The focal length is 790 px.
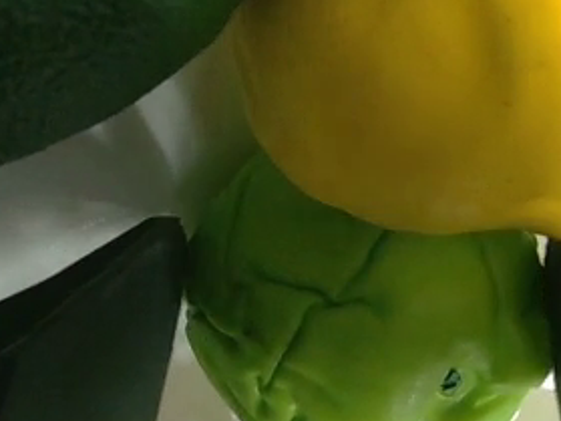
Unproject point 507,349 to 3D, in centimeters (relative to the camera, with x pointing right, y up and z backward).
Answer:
(3.5, -2.2, -12.0)

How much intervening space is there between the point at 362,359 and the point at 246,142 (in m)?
0.060

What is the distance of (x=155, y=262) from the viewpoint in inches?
5.31

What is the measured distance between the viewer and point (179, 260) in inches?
5.90

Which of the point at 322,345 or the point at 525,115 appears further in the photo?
the point at 322,345

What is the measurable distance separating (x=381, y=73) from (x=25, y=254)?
0.089 m

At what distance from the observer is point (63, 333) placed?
10.0 cm

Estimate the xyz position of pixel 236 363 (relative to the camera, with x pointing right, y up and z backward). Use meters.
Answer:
(-0.007, -0.024, -0.129)

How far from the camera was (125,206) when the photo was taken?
156mm

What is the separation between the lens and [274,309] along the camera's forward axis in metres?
0.124

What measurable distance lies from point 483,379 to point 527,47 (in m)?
0.061

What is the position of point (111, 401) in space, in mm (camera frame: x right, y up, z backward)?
(-23, -27, -117)

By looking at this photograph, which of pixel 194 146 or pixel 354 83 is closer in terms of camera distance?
pixel 354 83

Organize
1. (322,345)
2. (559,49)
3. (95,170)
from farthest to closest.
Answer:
1. (95,170)
2. (322,345)
3. (559,49)

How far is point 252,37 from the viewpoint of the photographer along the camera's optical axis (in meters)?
0.097

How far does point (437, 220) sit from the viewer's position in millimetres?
101

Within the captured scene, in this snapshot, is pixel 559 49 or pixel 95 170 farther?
pixel 95 170

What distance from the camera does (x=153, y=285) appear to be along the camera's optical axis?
135 mm

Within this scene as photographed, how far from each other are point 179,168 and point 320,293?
4.9cm

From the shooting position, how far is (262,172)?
0.131 m

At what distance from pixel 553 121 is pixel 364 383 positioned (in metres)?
0.052

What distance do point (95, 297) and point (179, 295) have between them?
1.58 inches

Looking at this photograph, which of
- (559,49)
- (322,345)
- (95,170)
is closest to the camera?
(559,49)
